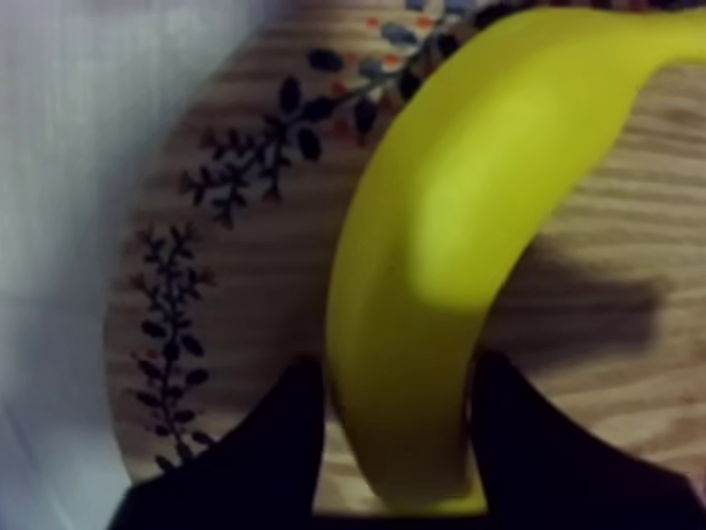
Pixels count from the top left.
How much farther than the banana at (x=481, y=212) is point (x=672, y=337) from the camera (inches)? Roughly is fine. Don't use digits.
Two inches.
